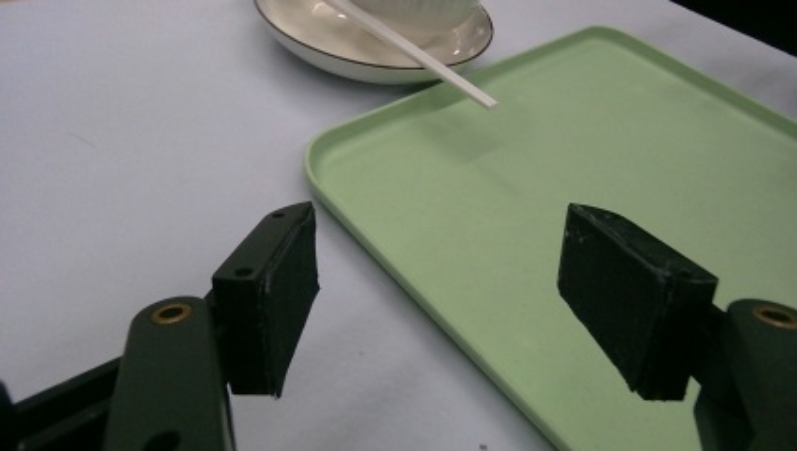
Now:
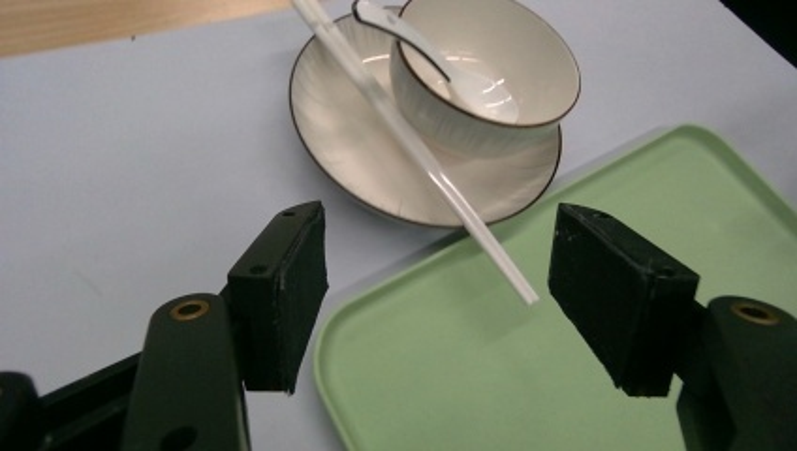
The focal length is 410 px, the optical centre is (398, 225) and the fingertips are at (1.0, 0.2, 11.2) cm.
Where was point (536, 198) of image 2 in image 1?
[481, 49]
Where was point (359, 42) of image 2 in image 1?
out of view
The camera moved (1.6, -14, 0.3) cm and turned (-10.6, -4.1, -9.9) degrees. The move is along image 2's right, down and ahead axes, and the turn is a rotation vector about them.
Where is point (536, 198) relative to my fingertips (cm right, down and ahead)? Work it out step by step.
In image 1: (481, 49)
Lens distortion: small
Corrected for the turn = (481, 49) rotated by (10.6, 4.1, 9.9) degrees = (562, -32)
Shift in y = -32 - 198 = -230 px
Pixels from centre = -32 - 225 = -257 px
Depth = (focal length * move down - pixels from centre * move ahead) / shift = (410 * (-14) - (-257) * 0.3) / (-230) = (-5740 - (-77.1)) / (-230) = -5662.9 / (-230) = 24.6 cm
Right of the camera = (x - centre x) * depth / focal length = (536 - 398) * 24.6 / 410 = 8.3 cm
Down from the camera = (y - centre y) * depth / focal length = (198 - 225) * 24.6 / 410 = -1.6 cm
From the fingertips = (right, down, depth) - fingertips = (8.3, -1.6, 24.6) - (1.0, 0.2, 11.2) = (7.3, -1.8, 13.4) cm
Is that point where the fingertips would close? no
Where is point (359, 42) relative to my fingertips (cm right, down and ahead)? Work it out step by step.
In image 1: out of view, so can't triangulate
Depth by eye ~ 29.1 cm
Right of the camera = (x - centre x) * depth / focal length = (359 - 398) * 29.1 / 410 = -2.8 cm
Down from the camera = (y - centre y) * depth / focal length = (42 - 225) * 29.1 / 410 = -13.0 cm
From the fingertips = (right, down, depth) - fingertips = (-2.8, -13.0, 29.1) - (1.0, 0.2, 11.2) = (-3.8, -13.2, 17.9) cm
Is that point where the fingertips would close? no
